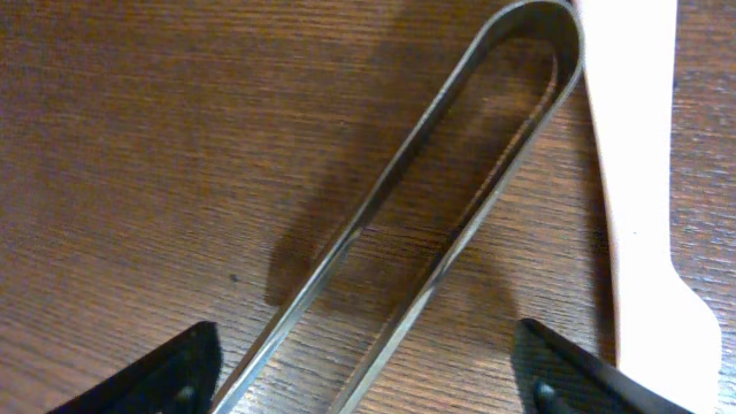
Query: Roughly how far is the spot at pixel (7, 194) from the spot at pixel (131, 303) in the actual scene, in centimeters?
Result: That's roughly 6.0 cm.
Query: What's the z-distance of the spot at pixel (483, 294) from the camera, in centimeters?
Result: Depth: 10.3 cm.
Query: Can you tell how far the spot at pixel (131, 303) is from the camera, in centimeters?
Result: About 12.5 cm from the camera.
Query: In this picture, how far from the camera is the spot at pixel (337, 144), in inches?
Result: The spot at pixel (337, 144) sits about 4.2 in away.
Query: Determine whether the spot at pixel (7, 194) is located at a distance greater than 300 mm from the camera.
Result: no
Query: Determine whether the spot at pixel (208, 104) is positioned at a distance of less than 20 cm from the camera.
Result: yes
